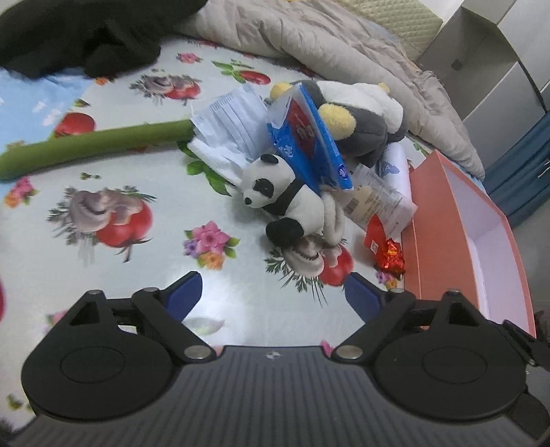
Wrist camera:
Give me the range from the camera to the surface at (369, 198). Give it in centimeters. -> About 37 cm.
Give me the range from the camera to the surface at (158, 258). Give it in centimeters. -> About 24 cm.
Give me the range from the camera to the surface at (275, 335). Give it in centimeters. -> About 24 cm.
